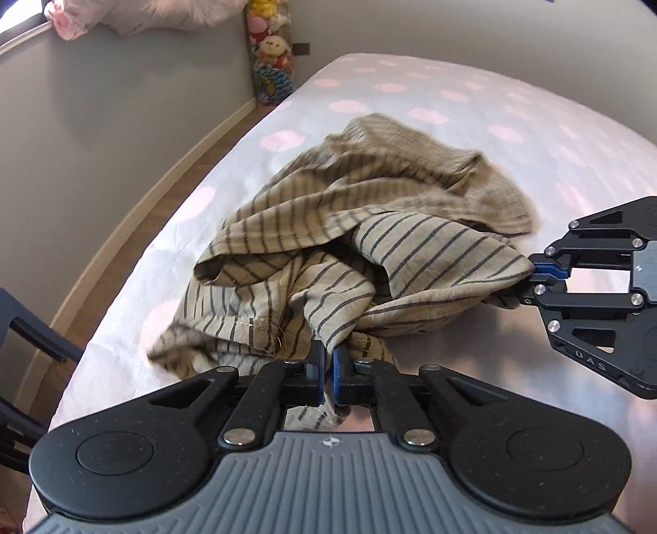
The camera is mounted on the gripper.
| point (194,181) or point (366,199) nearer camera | Point (366,199) |
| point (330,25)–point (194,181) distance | 124.3 cm |
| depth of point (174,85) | 101.1 cm |
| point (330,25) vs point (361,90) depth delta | 79.7 cm |
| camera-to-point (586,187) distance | 35.2 cm |
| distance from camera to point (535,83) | 126.6 cm |
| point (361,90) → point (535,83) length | 156.6 cm |
